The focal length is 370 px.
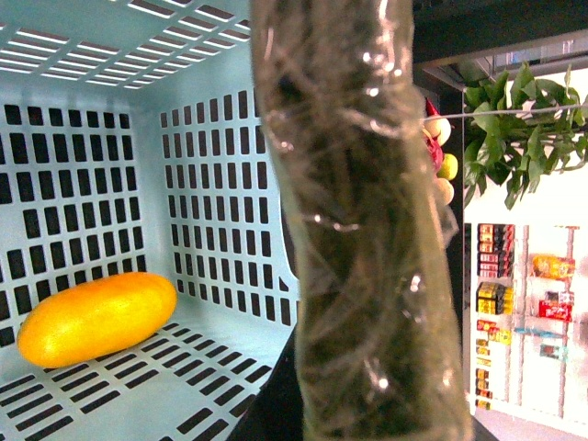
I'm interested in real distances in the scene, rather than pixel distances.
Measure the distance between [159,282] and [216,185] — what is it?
0.096 meters

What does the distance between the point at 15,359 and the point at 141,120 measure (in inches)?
8.42

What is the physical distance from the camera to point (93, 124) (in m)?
0.301

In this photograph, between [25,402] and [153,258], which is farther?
[153,258]

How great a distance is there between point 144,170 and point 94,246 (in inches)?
3.23

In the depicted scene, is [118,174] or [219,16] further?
[118,174]

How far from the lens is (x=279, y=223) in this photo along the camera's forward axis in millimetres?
284

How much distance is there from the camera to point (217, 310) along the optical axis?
33.5cm

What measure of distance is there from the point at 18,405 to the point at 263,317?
0.565 feet

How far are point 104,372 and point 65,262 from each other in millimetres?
93

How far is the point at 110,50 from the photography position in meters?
0.236

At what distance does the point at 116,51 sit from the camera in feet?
0.782

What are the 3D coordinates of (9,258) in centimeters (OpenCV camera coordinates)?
(-20.4, 2.4, 26.1)

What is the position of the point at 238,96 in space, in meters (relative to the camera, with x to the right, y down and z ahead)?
(-0.042, -0.099, 0.279)

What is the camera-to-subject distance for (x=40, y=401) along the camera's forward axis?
0.233m

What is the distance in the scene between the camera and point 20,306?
26.8 cm

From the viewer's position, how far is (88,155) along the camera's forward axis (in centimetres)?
30.0

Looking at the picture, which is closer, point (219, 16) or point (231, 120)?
point (219, 16)

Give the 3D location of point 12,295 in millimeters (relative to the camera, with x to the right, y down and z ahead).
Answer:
(-204, 51, 263)

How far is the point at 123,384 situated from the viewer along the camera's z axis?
251mm

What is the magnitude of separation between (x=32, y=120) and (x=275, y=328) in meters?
0.242
